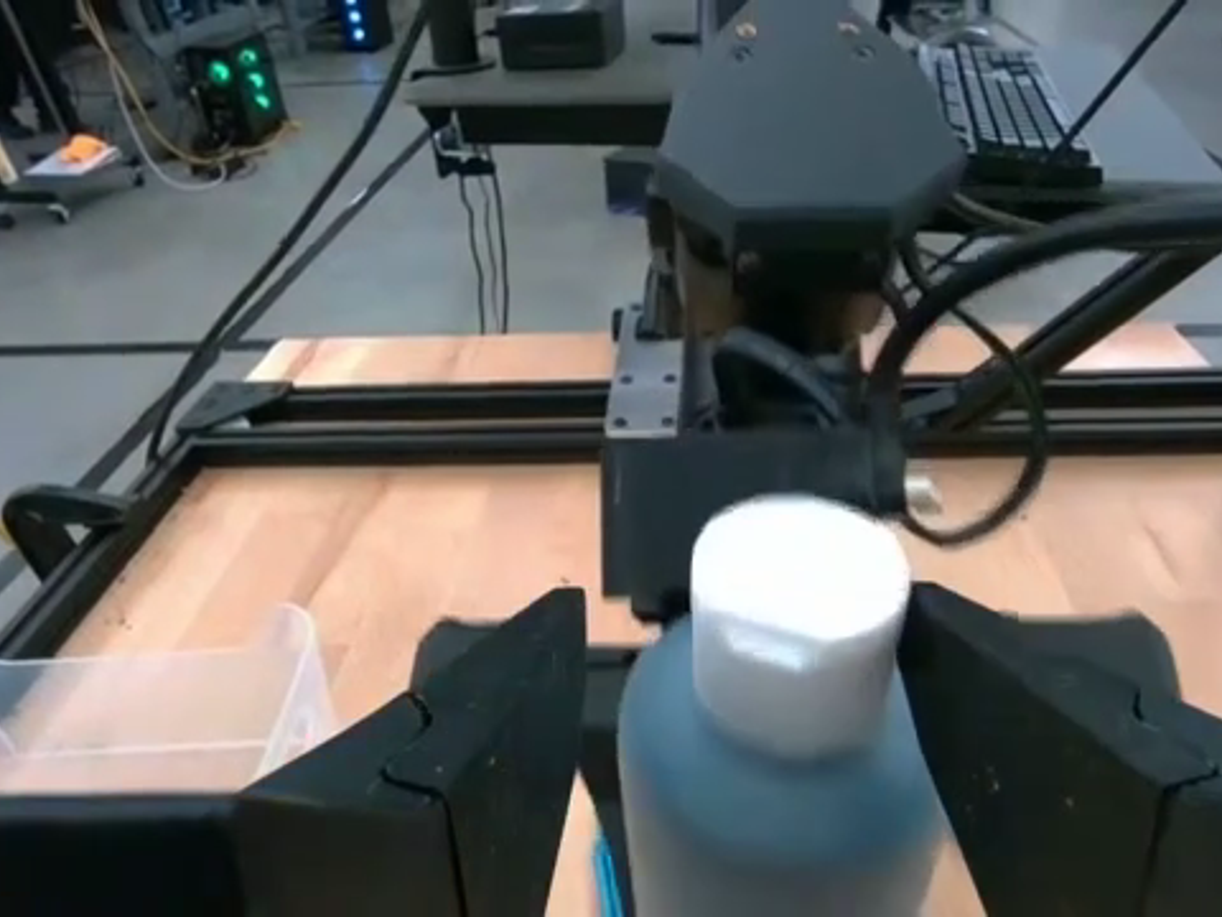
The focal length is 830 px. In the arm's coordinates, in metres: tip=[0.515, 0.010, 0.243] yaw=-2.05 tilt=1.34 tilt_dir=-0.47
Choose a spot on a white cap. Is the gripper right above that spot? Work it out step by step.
White cap: pixel (798, 599)
Going straight down, the gripper lands at: (734, 610)
Offset right in the picture ≈ 0.007 m
Offset up in the picture ≈ -0.009 m
Picture right, in the arm's axes = (cos(yaw), sin(yaw)) = (cos(-2.05), sin(-2.05)) = (-0.461, -0.887)
Picture up, in the arm's axes = (-sin(yaw), cos(yaw)) = (0.887, -0.461)
Move = offset right * picture right + offset up * picture up = 0.007 * (-0.461, -0.887) + (-0.009) * (0.887, -0.461) = (-0.011, -0.002) m
New position = tip + move = (0.515, 0.010) + (-0.011, -0.002) = (0.504, 0.008) m
Length of the move = sqrt((-0.011)^2 + (-0.002)^2) = 0.011 m
Lined up (within 0.02 m)? 0.011 < 0.02, so yes
